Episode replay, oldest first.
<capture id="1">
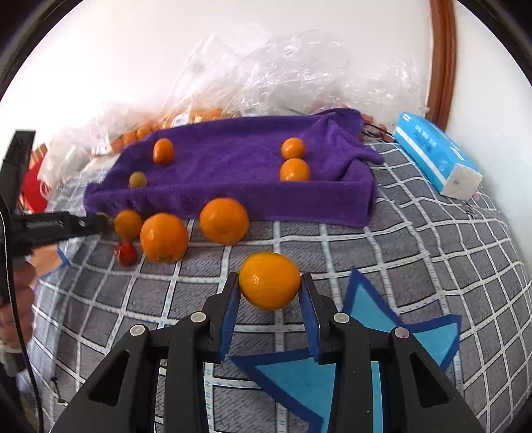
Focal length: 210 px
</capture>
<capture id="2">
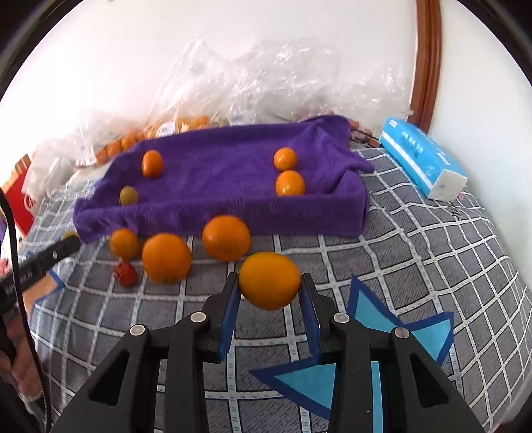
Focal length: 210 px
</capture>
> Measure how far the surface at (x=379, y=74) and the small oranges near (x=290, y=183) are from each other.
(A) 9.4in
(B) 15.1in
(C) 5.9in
(B)
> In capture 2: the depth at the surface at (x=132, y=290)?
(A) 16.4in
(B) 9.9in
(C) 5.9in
(C)
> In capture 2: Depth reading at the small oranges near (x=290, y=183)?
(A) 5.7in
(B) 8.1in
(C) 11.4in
(B)
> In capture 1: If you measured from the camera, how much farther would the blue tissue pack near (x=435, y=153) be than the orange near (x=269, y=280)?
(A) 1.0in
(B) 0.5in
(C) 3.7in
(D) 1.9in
(C)
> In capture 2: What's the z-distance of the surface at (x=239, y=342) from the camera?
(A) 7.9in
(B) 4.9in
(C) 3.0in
(B)
